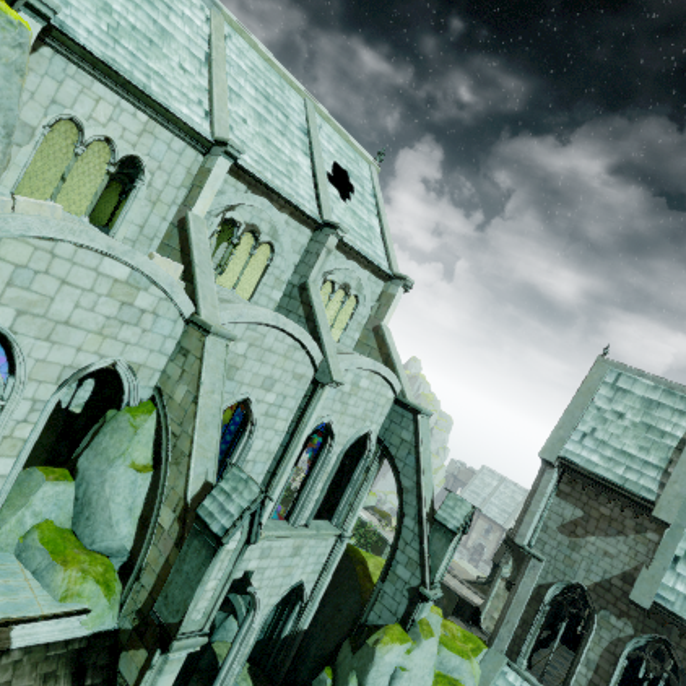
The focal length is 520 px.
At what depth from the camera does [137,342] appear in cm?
1345

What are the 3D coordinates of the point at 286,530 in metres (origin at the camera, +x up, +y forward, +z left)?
(-7.05, 20.61, 2.13)

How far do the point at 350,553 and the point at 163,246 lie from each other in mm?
16391

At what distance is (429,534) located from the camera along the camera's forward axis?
21.3 m

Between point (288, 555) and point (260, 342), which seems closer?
point (260, 342)

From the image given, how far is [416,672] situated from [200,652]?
11033 millimetres

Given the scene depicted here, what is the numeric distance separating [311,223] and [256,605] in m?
15.1

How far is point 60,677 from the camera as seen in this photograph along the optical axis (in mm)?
11384

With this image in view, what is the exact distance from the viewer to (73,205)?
23161 mm

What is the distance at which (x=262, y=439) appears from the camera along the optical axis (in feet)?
59.9

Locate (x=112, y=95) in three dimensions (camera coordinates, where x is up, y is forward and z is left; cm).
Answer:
(685, 1386, 632)

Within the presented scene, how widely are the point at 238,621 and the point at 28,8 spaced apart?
81.6ft

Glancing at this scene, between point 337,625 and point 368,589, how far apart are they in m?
1.89

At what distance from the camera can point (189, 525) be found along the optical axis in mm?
12265

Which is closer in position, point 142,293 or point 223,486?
point 223,486

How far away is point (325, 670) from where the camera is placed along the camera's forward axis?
20.4 metres

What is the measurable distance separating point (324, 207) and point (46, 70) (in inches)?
426

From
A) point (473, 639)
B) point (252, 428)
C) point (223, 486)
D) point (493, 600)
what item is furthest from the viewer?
point (493, 600)

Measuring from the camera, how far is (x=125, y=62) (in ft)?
46.4

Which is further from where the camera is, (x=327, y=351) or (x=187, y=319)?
(x=327, y=351)

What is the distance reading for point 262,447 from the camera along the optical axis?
1846 cm

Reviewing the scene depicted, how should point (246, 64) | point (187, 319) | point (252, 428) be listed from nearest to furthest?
point (187, 319), point (252, 428), point (246, 64)

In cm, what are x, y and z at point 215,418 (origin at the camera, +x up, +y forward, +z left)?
(-184, 1339, 321)
